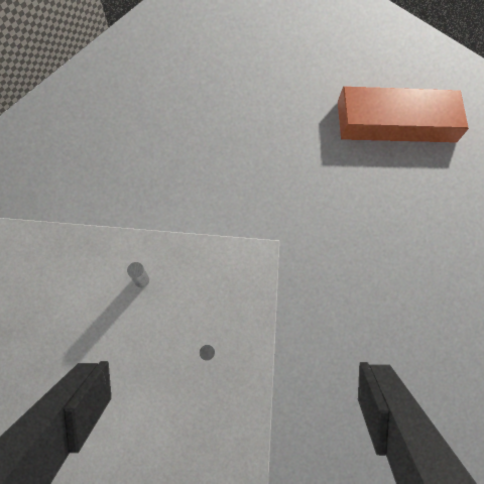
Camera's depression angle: 69°
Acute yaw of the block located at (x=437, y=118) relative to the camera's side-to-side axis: 0°
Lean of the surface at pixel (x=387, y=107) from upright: 90°
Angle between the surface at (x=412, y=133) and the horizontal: 90°
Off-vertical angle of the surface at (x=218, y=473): 90°
